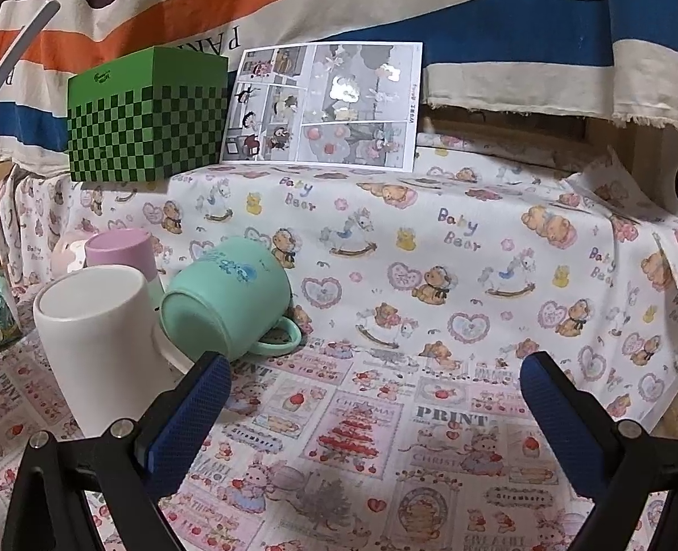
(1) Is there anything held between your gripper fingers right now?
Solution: No, the space between your fingers is empty.
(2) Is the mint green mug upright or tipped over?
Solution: The mint green mug is tipped over onto its side.
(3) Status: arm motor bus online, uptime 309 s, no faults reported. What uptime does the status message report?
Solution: 309 s
(4) How far apart, point to point, are the surface at [471, 340] and the point at [434, 467]? Answer in millimeters.
Solution: Looks like 132mm.
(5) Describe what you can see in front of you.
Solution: Several mugs, including white, mint green and pink ones, sit on the left of a surface covered in patterned cloth with festive pictures. Behind them is a raised ledge draped in a teddy bear print cloth, with a green checkered box and a sheet of printed pictures on it. A striped cloth in orange, white and blue hangs at the back, and your two dark gripper fingers show at the lower edges.
(6) Is the surface at [143, 148] or is the point at [434, 467] the farther one from the camera?
Solution: It would be the surface at [143, 148].
(7) Can you tell how far the surface at [471, 340] is from the camera? Answer in millimeters.
Solution: Somewhere near 292mm.
